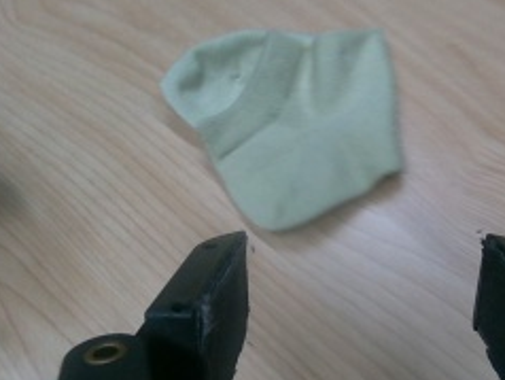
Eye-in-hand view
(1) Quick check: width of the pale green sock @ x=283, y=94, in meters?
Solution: 0.096
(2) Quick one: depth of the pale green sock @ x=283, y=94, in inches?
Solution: 8.3
